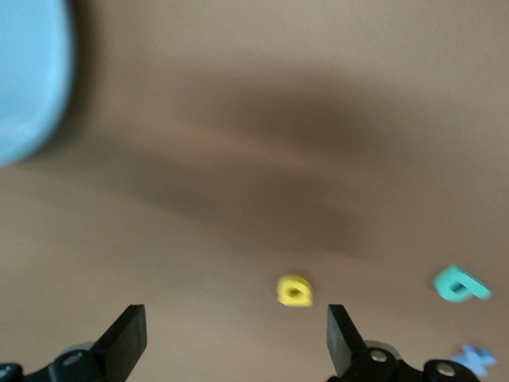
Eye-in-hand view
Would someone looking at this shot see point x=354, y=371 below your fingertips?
yes

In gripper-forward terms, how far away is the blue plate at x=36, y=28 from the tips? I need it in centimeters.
~2.7 cm

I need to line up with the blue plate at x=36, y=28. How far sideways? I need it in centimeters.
left 11.8 cm

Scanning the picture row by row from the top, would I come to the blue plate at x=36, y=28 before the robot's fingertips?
yes

